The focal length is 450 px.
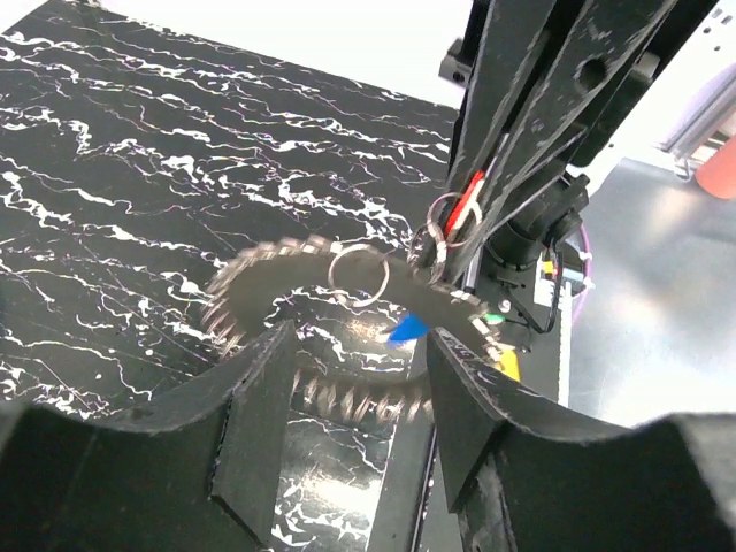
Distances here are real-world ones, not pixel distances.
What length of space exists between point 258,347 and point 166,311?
15.66 inches

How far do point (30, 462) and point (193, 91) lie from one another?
27.94 inches

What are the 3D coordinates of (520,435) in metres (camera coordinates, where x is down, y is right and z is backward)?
(0.022, 0.021, -0.063)

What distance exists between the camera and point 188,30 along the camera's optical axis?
721 mm

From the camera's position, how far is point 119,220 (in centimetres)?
51.9

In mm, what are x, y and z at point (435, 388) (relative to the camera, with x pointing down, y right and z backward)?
(33, 20, -135)

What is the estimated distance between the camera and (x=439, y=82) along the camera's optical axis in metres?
0.727

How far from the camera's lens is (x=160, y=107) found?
62.1cm

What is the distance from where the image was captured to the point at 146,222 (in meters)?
0.522

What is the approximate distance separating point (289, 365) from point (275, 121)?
1.872 ft

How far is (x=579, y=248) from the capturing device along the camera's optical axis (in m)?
0.581

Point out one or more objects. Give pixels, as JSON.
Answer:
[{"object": "blue-headed key", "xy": [403, 330]}, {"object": "thin metal keyring", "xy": [330, 275]}]

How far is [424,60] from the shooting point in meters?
0.704

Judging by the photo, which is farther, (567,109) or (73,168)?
(73,168)

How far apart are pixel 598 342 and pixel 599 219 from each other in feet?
0.637

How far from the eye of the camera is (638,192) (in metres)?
0.656

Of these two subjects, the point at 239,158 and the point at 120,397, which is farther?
the point at 239,158

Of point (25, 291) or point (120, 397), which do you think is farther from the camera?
point (25, 291)
